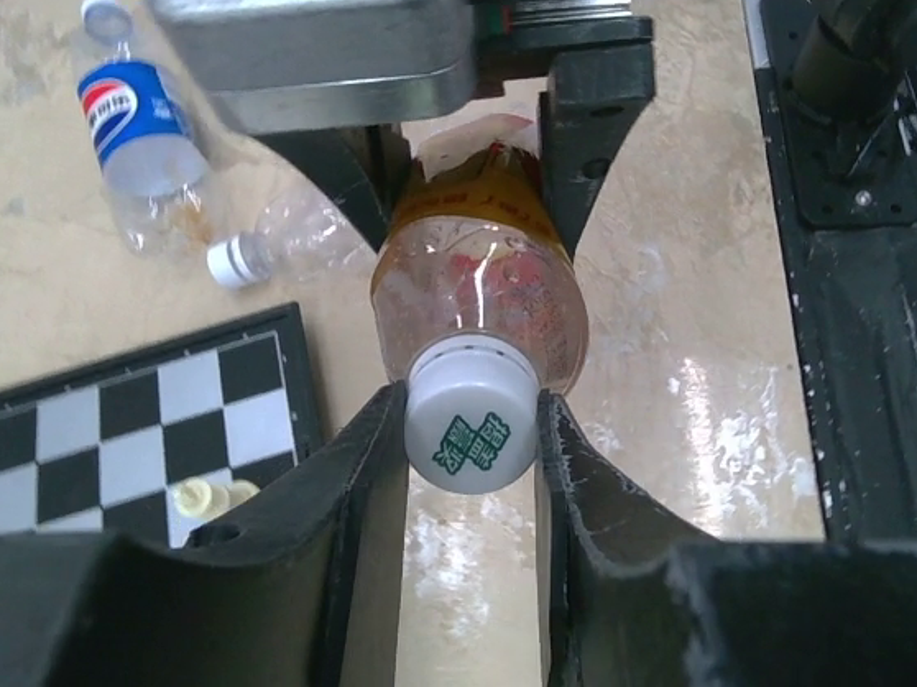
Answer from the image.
Do you need to move left to be aligned with the chessboard at (86, 449)? (yes/no)
yes
What distance along the pointing axis separates the jaws from the bottle at (165, 199) (metres)? Leave out the unit.
0.232
How far is the white cap at (472, 383) from where the fingertips are (metres)? Leave out the unit.
0.022
Teleop check — nudging the hand 0.057 meters forward, would it still be short of the chessboard at (86, 449)? (yes/no)
yes
How far must the arm move sideways so the gripper is aligned with the bottle at (165, 199) (metres)? Leave out the unit. Use signs: + is right.
-0.203
